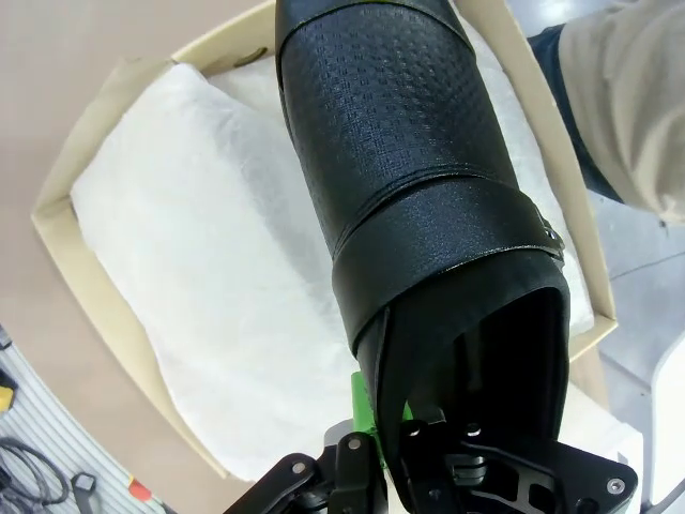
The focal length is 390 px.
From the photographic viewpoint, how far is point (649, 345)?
1552 millimetres

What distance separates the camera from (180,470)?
0.430m

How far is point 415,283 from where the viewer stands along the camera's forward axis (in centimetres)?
9.1

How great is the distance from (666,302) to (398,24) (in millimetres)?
2092

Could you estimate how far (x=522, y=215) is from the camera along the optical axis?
9.7 centimetres

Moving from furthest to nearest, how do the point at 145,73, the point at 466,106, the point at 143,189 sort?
the point at 143,189 → the point at 145,73 → the point at 466,106

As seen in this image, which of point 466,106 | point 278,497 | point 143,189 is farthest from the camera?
point 143,189

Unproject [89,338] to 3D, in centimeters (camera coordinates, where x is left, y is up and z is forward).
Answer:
(28.8, -6.7, 35.6)

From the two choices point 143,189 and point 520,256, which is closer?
point 520,256

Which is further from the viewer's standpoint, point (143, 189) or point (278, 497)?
point (143, 189)

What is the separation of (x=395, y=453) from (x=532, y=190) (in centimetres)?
23.7

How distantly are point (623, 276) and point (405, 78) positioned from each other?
5.694ft

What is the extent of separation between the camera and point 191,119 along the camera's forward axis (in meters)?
0.212

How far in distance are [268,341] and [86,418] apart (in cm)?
32.8

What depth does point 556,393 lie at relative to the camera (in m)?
0.114

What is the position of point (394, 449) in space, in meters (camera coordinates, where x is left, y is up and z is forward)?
(-0.012, -0.047, 0.099)

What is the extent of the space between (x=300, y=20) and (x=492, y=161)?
0.260 ft

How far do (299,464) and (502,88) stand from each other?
27.4 cm

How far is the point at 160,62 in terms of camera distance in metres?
0.194

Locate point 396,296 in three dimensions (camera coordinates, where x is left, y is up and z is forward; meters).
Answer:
(-0.011, -0.004, 0.093)

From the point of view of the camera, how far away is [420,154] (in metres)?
0.100

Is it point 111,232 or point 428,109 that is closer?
point 428,109

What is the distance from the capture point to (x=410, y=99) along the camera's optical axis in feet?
0.337
